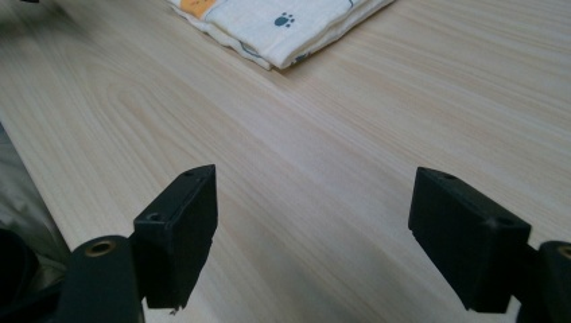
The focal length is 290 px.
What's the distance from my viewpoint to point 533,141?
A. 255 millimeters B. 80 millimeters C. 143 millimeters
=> C.
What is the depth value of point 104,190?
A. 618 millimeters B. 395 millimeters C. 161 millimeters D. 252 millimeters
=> C.
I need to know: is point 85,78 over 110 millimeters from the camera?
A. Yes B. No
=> A.
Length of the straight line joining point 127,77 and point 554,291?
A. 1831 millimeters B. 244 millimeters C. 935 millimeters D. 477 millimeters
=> B.
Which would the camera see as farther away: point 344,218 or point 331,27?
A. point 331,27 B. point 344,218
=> A.
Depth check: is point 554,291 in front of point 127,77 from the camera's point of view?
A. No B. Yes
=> B.
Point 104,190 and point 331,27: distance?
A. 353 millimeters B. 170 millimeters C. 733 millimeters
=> B.
